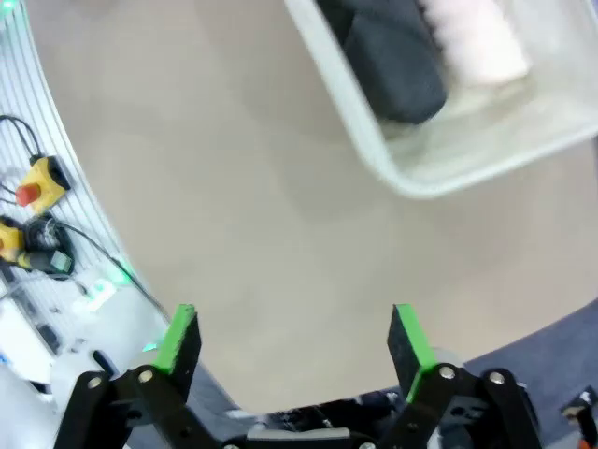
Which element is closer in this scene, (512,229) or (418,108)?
(418,108)

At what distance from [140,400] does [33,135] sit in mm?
681

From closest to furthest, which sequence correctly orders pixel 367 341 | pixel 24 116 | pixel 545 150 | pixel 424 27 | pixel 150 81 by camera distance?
pixel 545 150 < pixel 424 27 < pixel 150 81 < pixel 367 341 < pixel 24 116

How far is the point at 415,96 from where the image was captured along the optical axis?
241mm

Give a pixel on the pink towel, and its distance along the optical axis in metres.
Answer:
(473,37), 0.212 metres

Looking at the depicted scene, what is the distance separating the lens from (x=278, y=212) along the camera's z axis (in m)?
0.360

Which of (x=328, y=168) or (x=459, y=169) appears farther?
(x=328, y=168)

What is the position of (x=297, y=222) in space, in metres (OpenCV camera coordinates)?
(-0.002, -0.009, 0.362)

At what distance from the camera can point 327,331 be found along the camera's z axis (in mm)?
411

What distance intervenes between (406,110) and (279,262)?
21.5 cm

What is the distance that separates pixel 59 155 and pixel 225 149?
42.2 cm

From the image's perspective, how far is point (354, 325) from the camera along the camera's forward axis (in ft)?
1.322

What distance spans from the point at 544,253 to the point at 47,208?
2.612 feet

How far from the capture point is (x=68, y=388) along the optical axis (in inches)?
15.19

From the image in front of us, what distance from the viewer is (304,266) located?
0.380 metres

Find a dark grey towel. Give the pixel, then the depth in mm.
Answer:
(393, 55), 227 mm

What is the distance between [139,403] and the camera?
0.084 meters

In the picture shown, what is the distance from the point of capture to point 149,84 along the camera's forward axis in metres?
0.319

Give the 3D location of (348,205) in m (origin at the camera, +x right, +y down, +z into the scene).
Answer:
(0.050, -0.026, 0.350)
